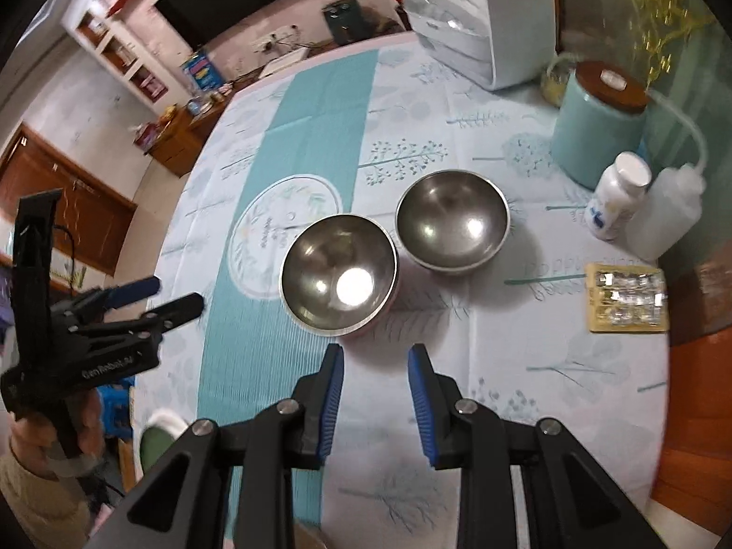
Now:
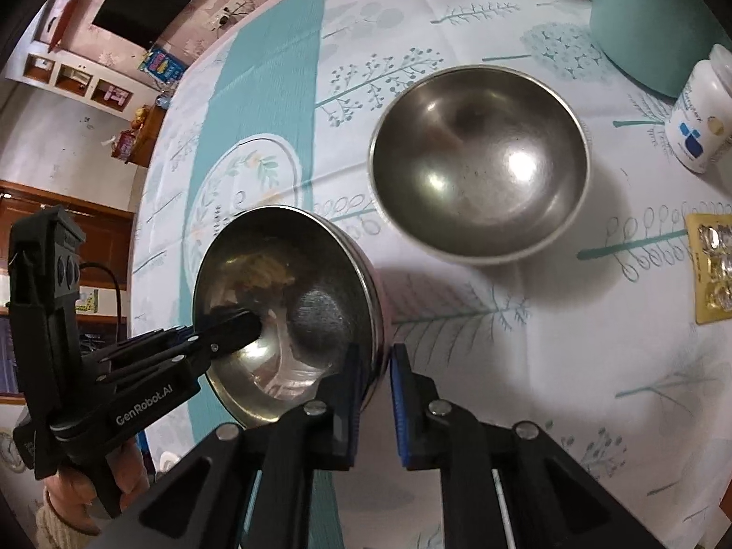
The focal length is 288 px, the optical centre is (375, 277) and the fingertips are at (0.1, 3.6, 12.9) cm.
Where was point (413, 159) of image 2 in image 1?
[418, 216]
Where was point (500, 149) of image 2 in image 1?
[465, 218]
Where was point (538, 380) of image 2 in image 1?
[474, 352]
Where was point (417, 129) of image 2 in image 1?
[423, 201]
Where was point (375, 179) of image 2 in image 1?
[397, 224]
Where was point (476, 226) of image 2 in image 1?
[446, 255]
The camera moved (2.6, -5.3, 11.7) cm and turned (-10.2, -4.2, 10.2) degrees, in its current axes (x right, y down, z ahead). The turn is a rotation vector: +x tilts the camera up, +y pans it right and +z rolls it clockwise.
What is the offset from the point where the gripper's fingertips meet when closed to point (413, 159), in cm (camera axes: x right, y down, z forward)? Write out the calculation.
Same point in image 1: (418, 216)
Lens distortion: too large to triangulate
Depth by eye ≈ 14.3 cm
Right of the camera ≈ 2.0 cm
Down from the camera ≈ -6.3 cm
Offset = (right, down, depth) - fingertips = (2.0, -6.3, 14.3) - (0.1, 3.6, 12.9) = (1.9, -9.9, 1.4) cm
Is that point where the fingertips would close? no
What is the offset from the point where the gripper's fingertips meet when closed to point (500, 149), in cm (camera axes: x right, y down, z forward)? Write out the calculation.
Same point in image 1: (465, 218)
Lens distortion: too large to triangulate
Depth by eye ≈ 13.1 cm
Right of the camera ≈ 6.6 cm
Down from the camera ≈ -6.8 cm
Offset = (right, down, depth) - fingertips = (6.6, -6.8, 13.1) - (0.1, 3.6, 12.9) = (6.5, -10.4, 0.2) cm
Is that point where the fingertips would close? no
